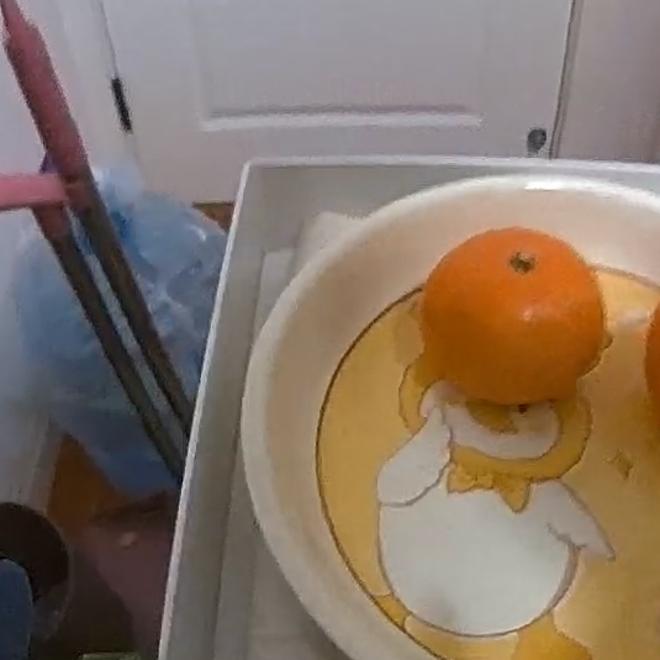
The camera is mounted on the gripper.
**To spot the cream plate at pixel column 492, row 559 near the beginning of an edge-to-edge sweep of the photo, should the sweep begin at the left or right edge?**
right

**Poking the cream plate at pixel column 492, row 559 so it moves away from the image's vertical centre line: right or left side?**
left

